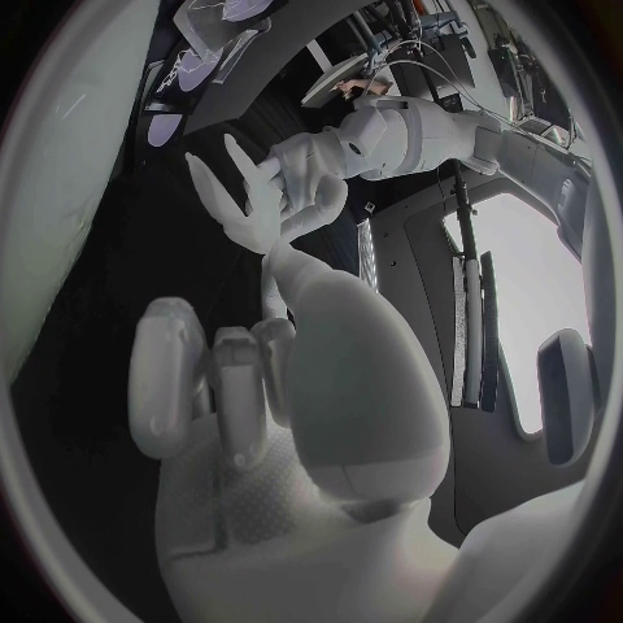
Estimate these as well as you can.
[request] I'd like the distance from the camera to point x=434, y=277.
[reply] 4.6 feet
[request] Quick one: depth of point x=242, y=126?
[reply] 2.9 feet
[request] Quick check: how far is point x=226, y=317 from point x=392, y=238?
[reply] 7.2 feet
[request] how much deeper in the frame is point x=421, y=332 than point x=226, y=317
[reply] 2.3 feet
[request] Would you say point x=392, y=238 is behind point x=438, y=277, depth-wise, from the camera's view? (Y/N)
[reply] Y
[request] What depth would a depth sensor at the camera report for point x=186, y=243?
[reply] 1.6 feet
[request] Distance, point x=186, y=243 to point x=242, y=126?
[reply] 2.9 feet
